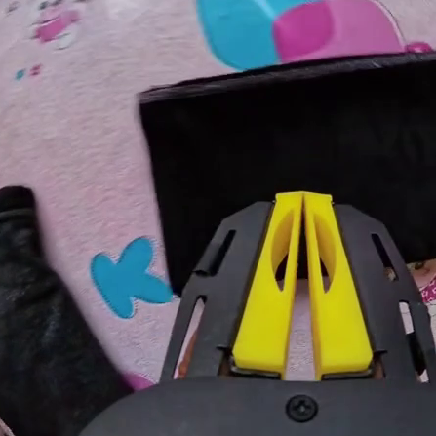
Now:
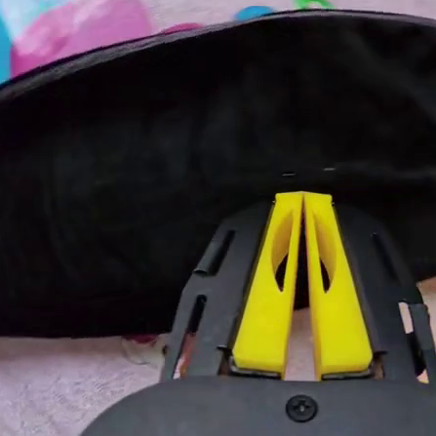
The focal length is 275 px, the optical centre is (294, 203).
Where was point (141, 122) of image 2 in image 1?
[418, 117]
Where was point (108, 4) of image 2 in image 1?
[360, 13]
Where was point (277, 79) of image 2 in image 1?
out of view
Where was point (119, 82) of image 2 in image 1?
[402, 86]
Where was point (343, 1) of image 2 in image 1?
out of view
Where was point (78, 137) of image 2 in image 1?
[374, 120]
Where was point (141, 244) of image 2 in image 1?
[413, 197]
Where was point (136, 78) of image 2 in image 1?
[413, 86]
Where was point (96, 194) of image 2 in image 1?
[387, 162]
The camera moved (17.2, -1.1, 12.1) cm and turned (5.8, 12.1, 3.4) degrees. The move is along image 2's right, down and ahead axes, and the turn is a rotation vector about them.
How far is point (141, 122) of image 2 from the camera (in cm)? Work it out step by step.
In image 1: (418, 117)
Lens distortion: too large to triangulate
Depth ≈ 16.9 cm
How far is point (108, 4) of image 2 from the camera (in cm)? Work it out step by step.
In image 1: (360, 13)
Lens distortion: too large to triangulate
Depth ≈ 17.5 cm
